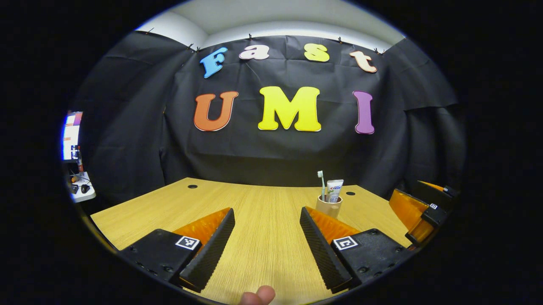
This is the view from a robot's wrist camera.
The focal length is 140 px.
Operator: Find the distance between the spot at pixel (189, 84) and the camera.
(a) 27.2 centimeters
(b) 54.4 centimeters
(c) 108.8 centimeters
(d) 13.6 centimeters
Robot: (b)
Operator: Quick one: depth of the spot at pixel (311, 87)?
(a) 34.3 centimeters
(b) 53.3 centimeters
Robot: (b)
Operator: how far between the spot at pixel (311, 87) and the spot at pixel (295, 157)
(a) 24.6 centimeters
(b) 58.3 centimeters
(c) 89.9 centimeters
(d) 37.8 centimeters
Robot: (d)
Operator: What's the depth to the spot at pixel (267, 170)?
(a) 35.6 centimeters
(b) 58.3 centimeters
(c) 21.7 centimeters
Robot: (b)
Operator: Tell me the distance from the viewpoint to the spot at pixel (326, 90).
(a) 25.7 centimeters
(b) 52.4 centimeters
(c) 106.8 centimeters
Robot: (b)
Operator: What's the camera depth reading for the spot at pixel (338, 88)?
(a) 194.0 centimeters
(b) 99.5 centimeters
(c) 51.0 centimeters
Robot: (c)
